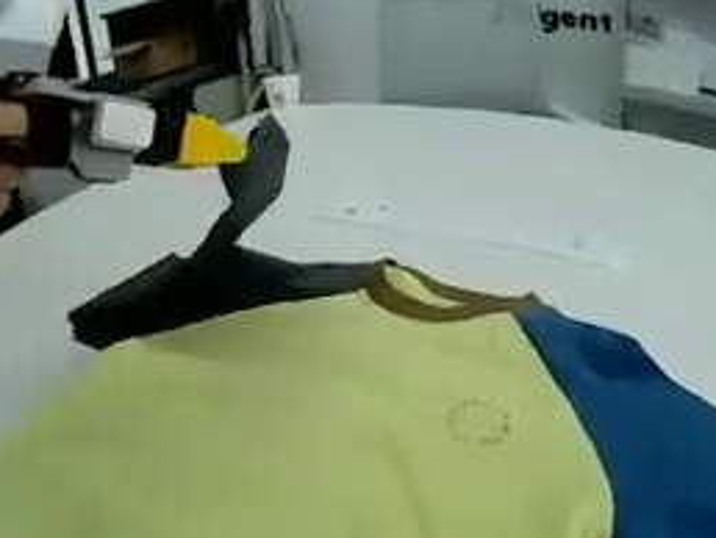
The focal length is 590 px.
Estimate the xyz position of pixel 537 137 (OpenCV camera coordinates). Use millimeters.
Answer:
(288, -223, 906)

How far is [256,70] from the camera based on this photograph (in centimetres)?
260.9

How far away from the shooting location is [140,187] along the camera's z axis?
0.81m

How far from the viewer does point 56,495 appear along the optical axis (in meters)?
0.28

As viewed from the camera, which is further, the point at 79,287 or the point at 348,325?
the point at 79,287

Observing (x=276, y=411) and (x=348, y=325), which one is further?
(x=348, y=325)

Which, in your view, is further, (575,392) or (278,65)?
(278,65)

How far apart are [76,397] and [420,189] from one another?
0.45 metres

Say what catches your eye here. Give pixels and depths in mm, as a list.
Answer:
- white table [703,292]: 444 mm
- black sleeve [203,278]: 467 mm

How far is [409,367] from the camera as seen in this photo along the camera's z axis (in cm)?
35.8

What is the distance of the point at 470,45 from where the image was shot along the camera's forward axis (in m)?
1.53

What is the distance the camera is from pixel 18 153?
0.26 metres

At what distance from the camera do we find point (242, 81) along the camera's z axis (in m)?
2.68

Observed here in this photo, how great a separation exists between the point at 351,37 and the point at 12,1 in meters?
2.52

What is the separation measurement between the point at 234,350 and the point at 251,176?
4.87 inches

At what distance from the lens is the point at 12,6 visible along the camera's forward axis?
0.24m

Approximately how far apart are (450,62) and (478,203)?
1.06 metres

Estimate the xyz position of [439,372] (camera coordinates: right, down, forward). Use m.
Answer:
(0.051, 0.063, 0.351)
